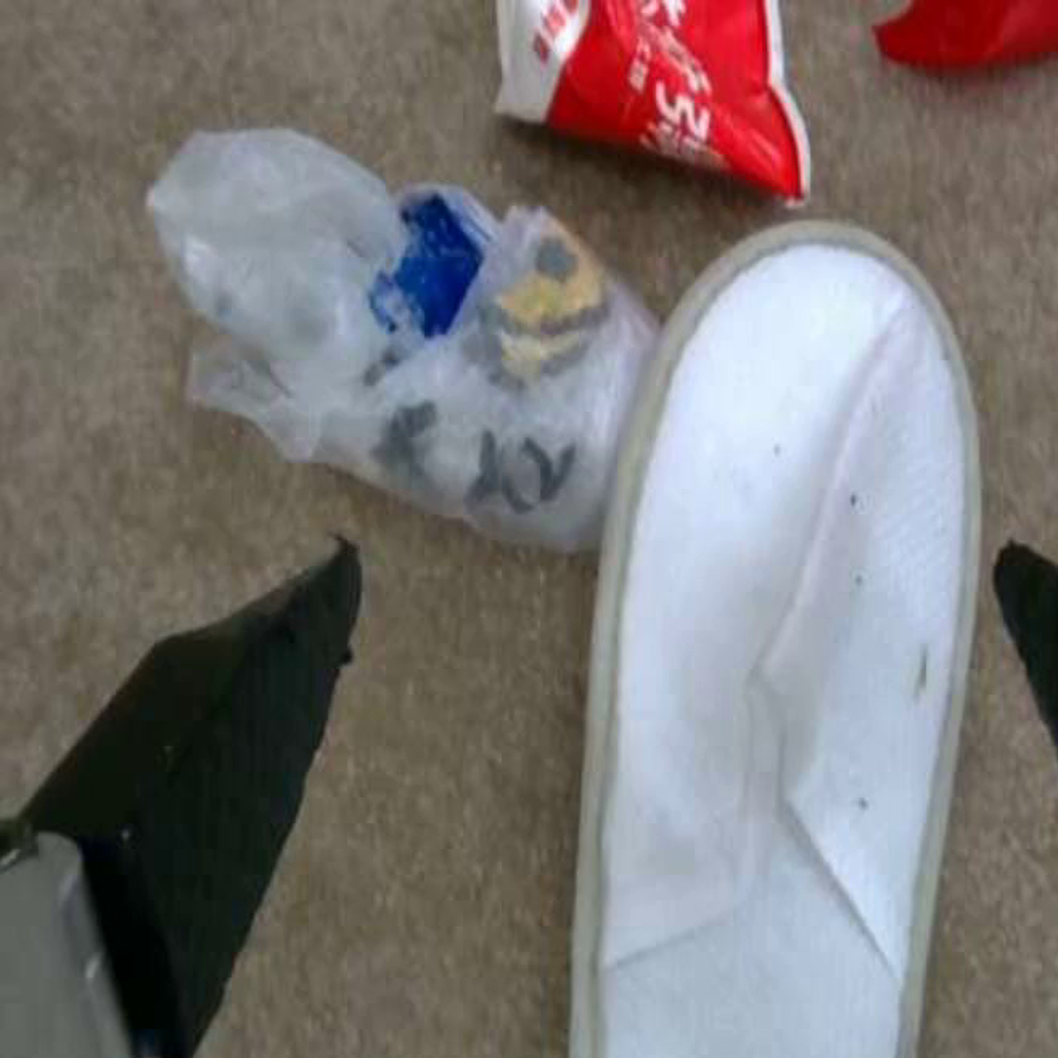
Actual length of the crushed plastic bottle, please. My estimate is 13.5 centimeters.
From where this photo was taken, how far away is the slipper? 20.1 centimeters.
